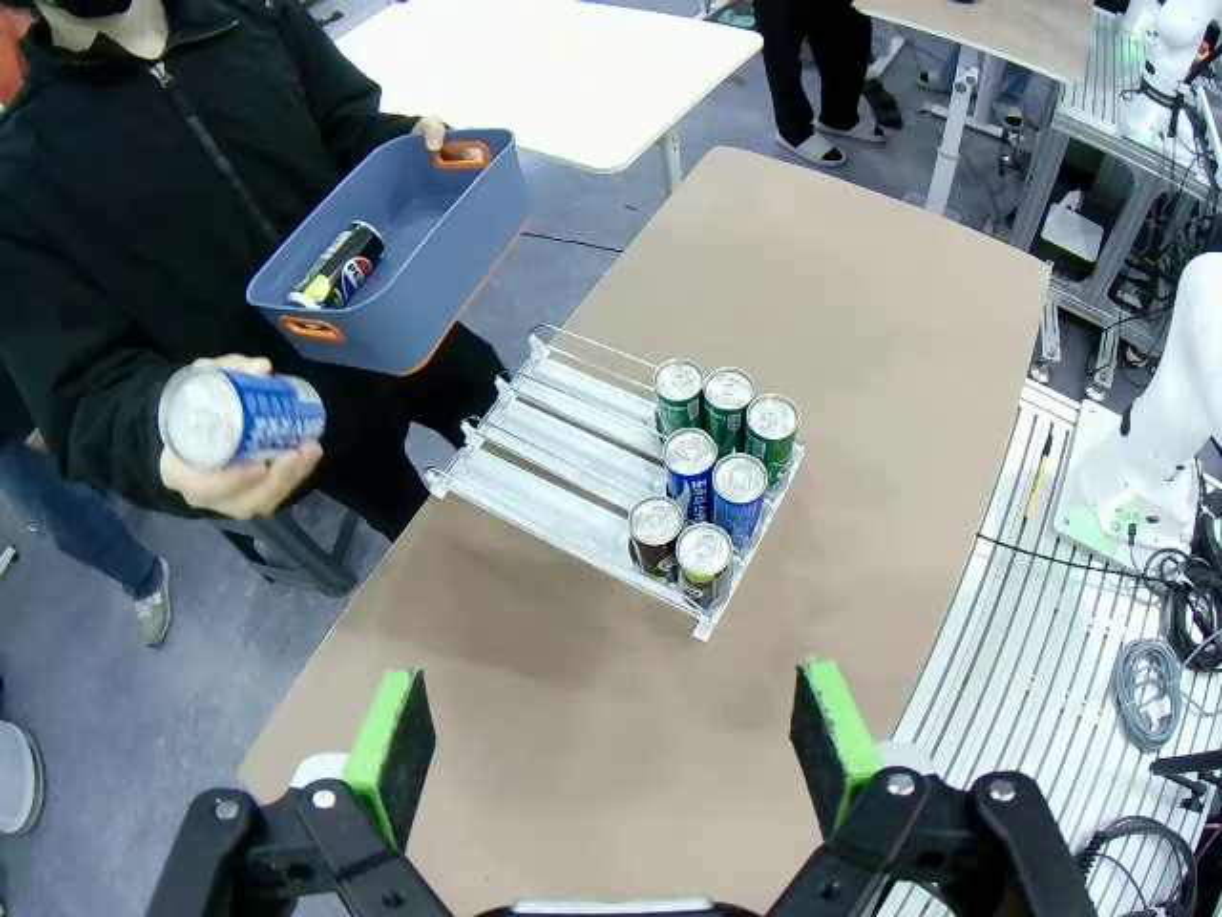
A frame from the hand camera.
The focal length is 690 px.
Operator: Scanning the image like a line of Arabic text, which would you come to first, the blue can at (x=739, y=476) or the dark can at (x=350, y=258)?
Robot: the blue can
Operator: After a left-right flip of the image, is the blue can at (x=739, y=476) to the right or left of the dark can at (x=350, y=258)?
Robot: left
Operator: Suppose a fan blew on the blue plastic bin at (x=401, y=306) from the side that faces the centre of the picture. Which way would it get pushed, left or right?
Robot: left
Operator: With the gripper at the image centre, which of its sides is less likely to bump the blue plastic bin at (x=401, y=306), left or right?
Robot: right
